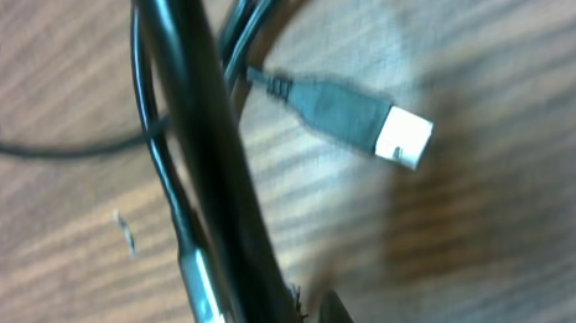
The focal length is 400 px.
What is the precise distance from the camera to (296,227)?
0.125 meters

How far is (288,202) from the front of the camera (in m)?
0.126

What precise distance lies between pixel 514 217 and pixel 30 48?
0.172 m

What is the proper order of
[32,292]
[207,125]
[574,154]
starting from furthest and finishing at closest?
[32,292] > [574,154] > [207,125]

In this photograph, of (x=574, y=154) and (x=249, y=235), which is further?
(x=574, y=154)

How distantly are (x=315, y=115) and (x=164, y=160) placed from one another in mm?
54

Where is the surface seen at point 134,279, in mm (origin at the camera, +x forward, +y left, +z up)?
(143, 53, -41)

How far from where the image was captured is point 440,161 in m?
0.112

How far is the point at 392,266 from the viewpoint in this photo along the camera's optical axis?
117 mm

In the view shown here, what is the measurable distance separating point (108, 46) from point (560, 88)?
0.465ft

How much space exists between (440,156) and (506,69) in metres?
0.029

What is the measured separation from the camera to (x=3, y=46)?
0.511ft

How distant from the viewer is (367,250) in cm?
11.9

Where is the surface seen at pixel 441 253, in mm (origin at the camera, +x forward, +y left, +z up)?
(112, -44, -26)

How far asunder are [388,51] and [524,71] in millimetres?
37

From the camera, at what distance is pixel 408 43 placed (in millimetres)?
113

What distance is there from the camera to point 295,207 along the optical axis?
125 mm

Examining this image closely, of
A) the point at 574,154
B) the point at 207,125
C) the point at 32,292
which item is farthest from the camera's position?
the point at 32,292

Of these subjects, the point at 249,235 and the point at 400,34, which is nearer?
the point at 249,235

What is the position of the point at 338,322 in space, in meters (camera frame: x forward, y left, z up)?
(0.074, -0.009, -0.030)

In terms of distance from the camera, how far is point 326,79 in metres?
0.118

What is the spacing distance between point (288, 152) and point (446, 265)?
5.7cm

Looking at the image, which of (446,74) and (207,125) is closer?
(207,125)
